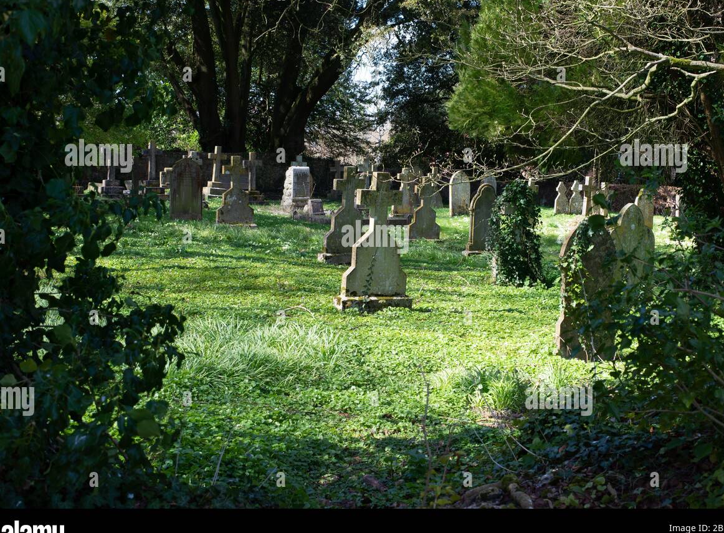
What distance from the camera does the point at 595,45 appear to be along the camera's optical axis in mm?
13466

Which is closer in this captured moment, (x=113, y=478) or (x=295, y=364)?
(x=113, y=478)

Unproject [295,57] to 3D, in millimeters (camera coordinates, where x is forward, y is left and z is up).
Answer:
(31546, 2775, 8657)

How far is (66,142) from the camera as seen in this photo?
3.51m

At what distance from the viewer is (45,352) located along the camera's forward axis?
3508mm

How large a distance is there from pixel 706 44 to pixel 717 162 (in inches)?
77.0

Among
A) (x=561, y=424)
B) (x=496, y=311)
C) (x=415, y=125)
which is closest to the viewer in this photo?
(x=561, y=424)

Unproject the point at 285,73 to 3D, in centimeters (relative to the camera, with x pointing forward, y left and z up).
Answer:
(3234, 324, 818)

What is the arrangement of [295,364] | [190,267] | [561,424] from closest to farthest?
[561,424]
[295,364]
[190,267]

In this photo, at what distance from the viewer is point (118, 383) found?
3505 millimetres

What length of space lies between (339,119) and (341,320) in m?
31.2

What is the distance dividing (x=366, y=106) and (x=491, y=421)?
3557 cm

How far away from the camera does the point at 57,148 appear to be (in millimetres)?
3463

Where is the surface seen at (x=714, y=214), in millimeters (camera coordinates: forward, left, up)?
(13385, -6270, 919)

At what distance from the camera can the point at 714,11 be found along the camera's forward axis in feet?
39.9

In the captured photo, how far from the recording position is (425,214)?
18.2 meters

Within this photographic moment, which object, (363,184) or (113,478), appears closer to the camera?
(113,478)

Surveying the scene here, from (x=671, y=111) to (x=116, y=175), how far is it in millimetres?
22550

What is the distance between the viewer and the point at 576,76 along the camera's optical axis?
59.6 feet

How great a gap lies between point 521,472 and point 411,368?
2722 millimetres

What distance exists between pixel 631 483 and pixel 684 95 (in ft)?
33.3

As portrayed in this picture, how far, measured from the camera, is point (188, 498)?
158 inches

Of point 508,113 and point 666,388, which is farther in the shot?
point 508,113
